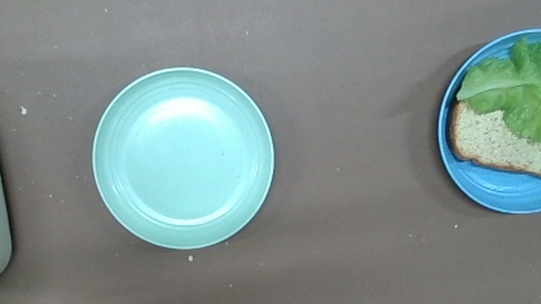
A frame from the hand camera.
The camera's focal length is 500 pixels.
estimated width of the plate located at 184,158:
19.7 cm
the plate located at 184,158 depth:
56.3 cm
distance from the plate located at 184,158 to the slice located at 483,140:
32.9 cm
